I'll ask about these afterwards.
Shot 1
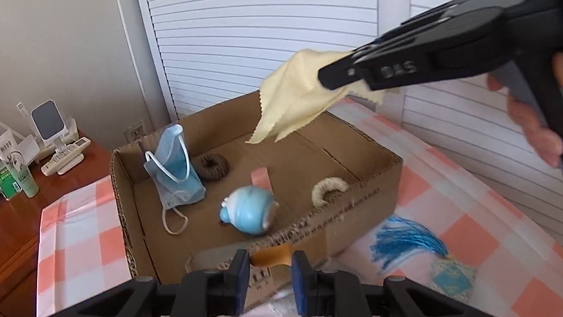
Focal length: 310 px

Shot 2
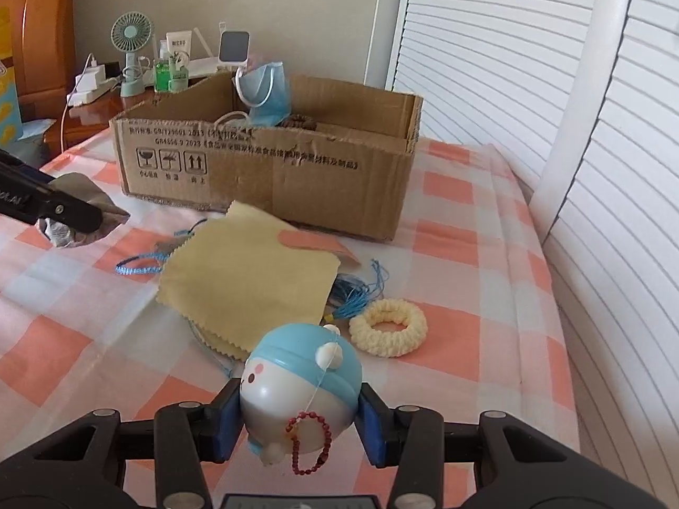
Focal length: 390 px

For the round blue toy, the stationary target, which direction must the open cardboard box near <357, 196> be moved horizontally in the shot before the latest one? left
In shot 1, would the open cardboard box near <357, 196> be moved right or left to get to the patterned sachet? right
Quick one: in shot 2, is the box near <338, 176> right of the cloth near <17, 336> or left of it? right
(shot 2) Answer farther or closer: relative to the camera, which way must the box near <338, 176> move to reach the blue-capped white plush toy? closer
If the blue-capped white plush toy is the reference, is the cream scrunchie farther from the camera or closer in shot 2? farther
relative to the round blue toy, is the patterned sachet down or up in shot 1 down
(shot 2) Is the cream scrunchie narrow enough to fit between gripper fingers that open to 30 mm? no
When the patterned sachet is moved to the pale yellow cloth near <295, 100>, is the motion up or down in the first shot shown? up
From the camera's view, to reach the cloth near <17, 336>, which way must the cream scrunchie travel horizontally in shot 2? left
